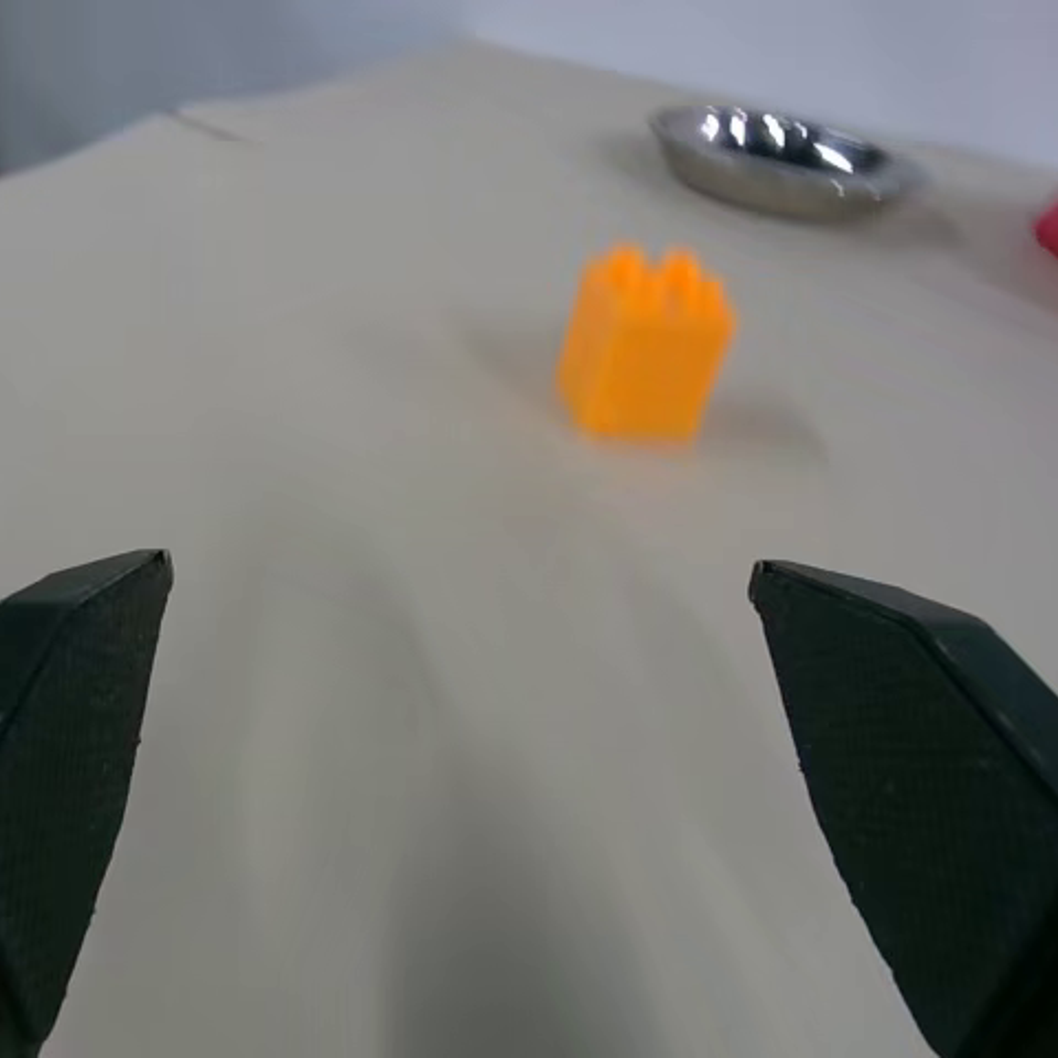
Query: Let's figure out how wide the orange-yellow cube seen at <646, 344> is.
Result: That'd be about 4.6 cm.
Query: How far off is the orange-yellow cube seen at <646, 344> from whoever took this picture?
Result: Estimated at 22.6 cm.
